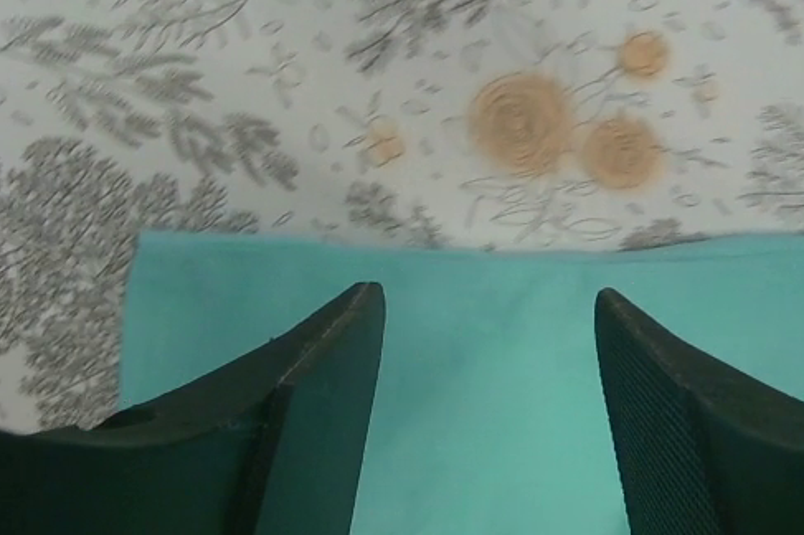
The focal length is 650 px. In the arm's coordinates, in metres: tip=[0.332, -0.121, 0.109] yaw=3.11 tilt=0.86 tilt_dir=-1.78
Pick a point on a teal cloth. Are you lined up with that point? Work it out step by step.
Teal cloth: pixel (489, 511)
Where the gripper would land if lowered straight down: (434, 261)
Offset right in the picture: about 0.022 m
Offset up in the picture: about -0.099 m
Picture right, in the arm's axes = (cos(yaw), sin(yaw)) = (cos(3.11), sin(3.11)) = (-1.000, 0.032)
Picture up, in the arm's axes = (-sin(yaw), cos(yaw)) = (-0.032, -1.000)
Move = offset right * picture right + offset up * picture up = 0.022 * (-1.000, 0.032) + (-0.099) * (-0.032, -1.000) = (-0.019, 0.100) m
New position = tip + move = (0.332, -0.121) + (-0.019, 0.100) = (0.313, -0.021) m
Length of the move = sqrt((-0.019)^2 + 0.100^2) = 0.102 m
Lined up (within 0.02 m)? 0.102 >= 0.02, so no
